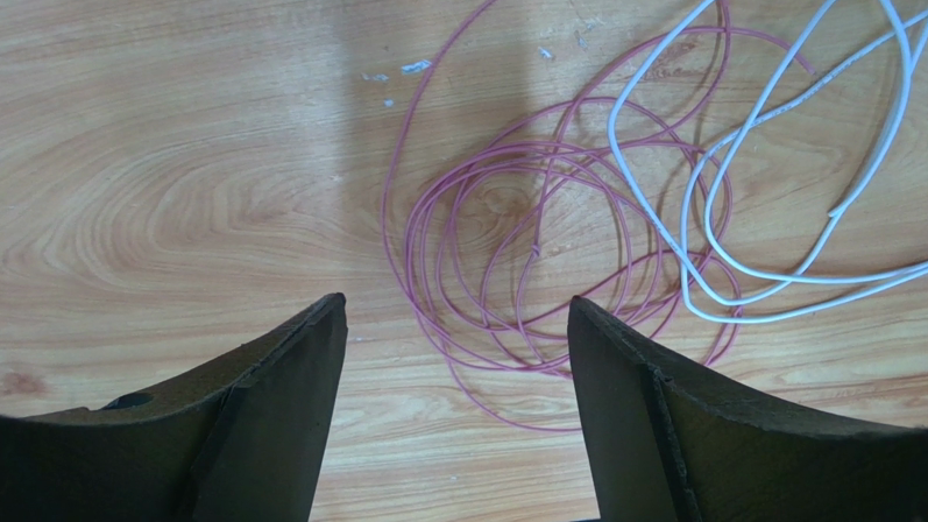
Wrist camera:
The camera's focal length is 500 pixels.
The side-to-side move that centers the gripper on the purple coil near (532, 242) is 2.6 centimetres to the right.
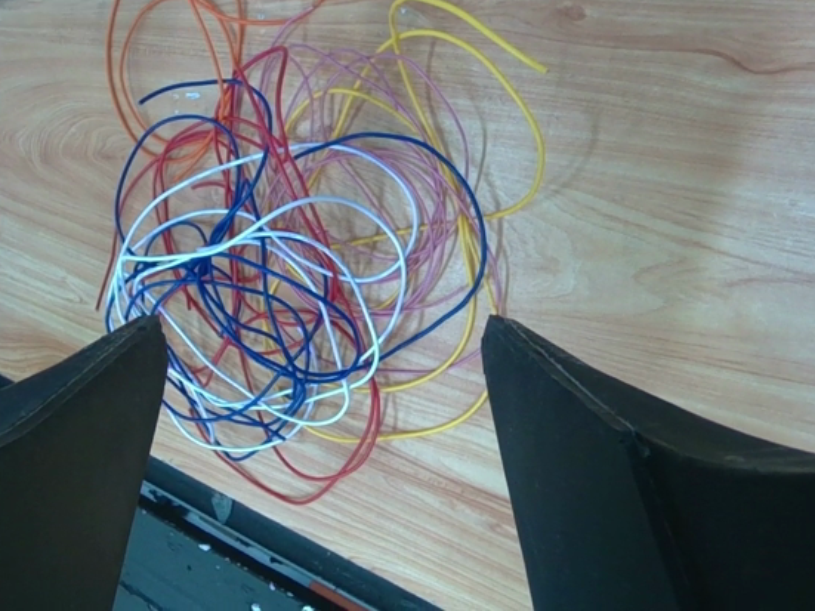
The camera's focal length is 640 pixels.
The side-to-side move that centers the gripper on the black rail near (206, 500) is 7.1 centimetres to the left.
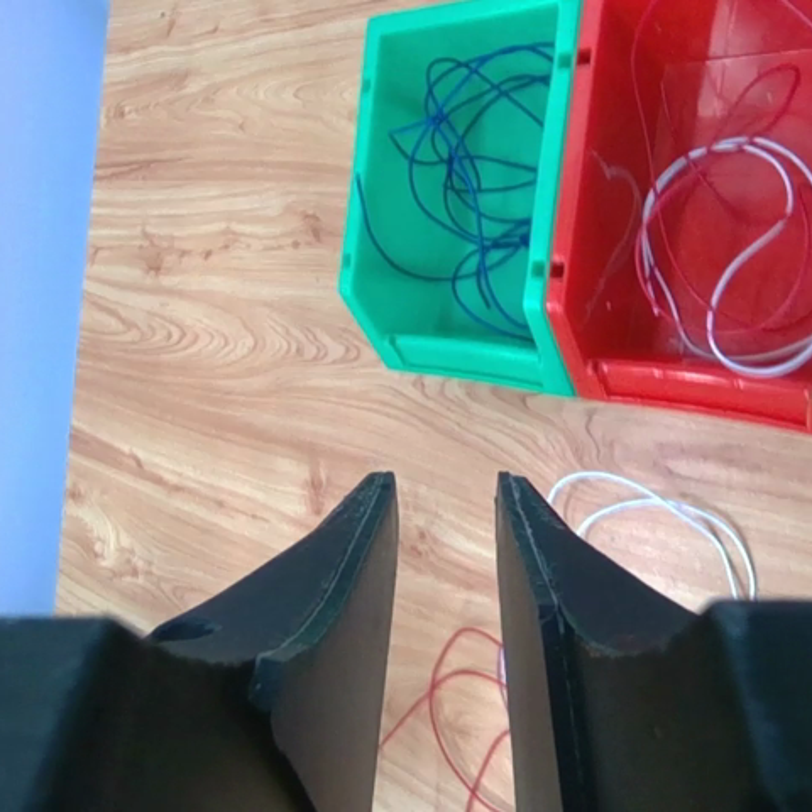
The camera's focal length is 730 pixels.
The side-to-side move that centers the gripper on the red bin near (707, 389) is 11.3 centimetres to the right.
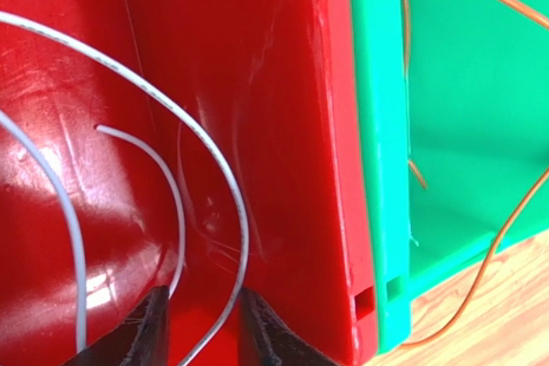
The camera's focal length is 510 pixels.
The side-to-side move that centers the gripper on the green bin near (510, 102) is 11.3 centimetres to the right.
